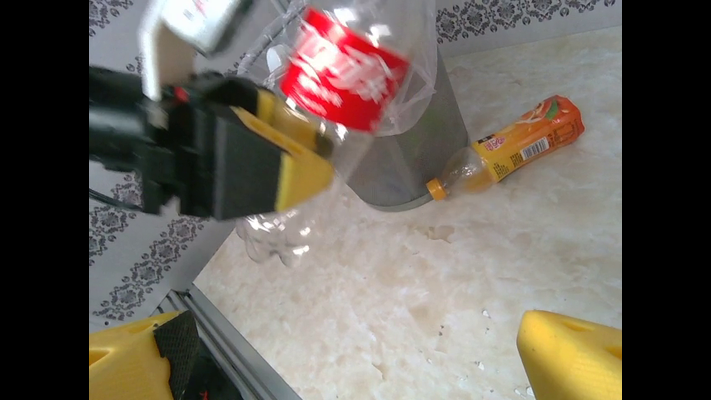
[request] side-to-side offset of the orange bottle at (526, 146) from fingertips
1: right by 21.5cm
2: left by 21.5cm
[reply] 1
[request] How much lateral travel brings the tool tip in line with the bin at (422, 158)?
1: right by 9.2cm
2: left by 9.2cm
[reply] 1
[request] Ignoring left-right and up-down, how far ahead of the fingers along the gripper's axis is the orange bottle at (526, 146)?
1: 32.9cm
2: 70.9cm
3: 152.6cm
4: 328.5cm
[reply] 1
